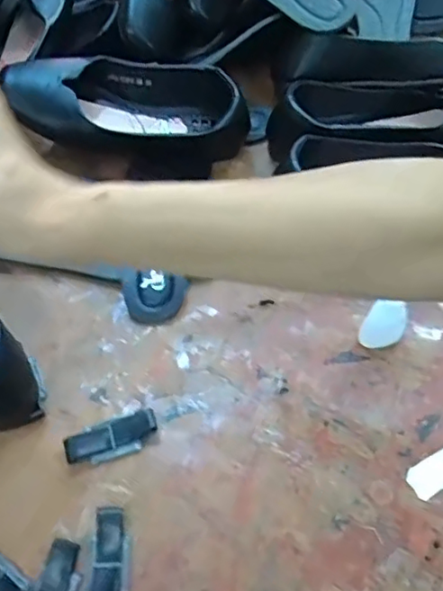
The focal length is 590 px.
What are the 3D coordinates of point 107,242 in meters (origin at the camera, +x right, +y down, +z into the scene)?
(-0.053, -0.025, 0.273)

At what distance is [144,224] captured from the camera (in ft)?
0.891

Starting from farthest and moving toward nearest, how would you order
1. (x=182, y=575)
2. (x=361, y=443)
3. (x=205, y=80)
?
(x=205, y=80) > (x=361, y=443) > (x=182, y=575)

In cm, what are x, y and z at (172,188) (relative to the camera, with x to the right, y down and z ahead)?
(-2.2, -4.9, 27.0)

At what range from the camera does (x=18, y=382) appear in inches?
17.27

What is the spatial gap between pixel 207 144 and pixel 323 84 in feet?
0.424

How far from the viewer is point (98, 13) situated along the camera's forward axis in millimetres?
623

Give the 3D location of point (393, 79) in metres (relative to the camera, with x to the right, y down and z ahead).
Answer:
(0.165, -0.207, 0.569)

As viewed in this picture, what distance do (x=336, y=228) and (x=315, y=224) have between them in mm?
10

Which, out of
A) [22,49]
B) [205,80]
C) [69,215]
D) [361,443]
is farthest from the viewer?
[22,49]

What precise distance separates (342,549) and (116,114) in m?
0.428

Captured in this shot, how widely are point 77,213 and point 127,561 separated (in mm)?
247

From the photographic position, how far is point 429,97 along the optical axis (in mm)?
576

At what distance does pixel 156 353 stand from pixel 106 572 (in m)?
0.163

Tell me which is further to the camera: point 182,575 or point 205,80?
point 205,80

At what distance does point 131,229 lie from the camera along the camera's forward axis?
0.272m

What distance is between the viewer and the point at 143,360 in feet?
1.563

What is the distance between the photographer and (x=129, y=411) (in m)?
0.449

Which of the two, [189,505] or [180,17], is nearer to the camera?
[189,505]

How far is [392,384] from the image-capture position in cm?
45.4

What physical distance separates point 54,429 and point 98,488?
0.058 meters

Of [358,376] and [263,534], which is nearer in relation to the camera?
[263,534]

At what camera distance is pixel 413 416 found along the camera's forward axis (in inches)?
17.38
